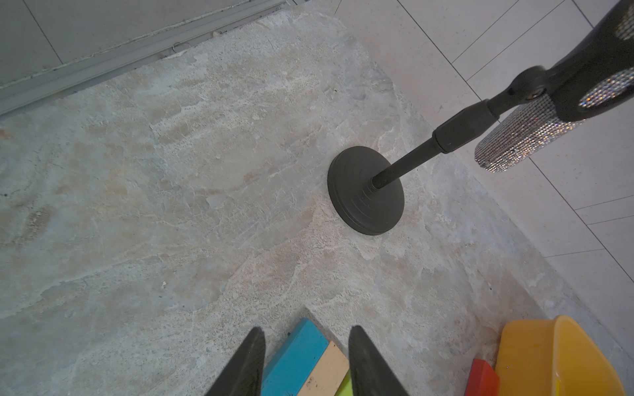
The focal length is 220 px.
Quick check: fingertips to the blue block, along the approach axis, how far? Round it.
About 4 cm.

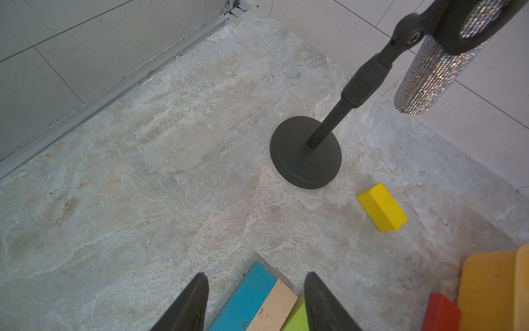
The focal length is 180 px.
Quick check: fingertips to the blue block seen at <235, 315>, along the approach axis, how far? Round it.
About 4 cm.

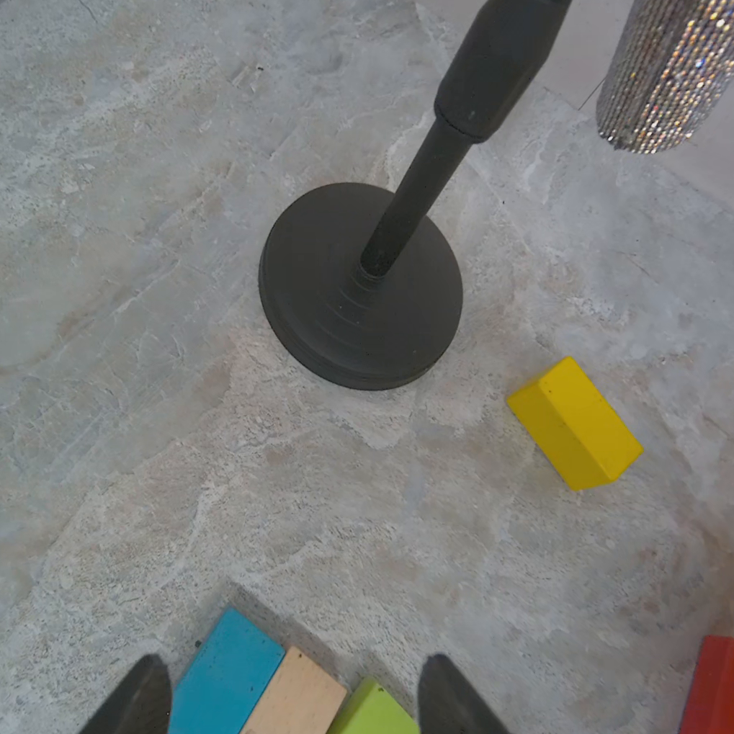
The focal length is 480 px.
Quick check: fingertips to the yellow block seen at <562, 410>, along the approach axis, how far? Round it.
About 14 cm.

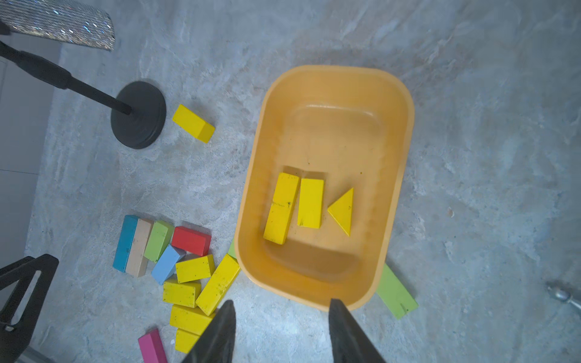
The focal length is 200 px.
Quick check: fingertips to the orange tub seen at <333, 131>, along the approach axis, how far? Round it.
About 23 cm.

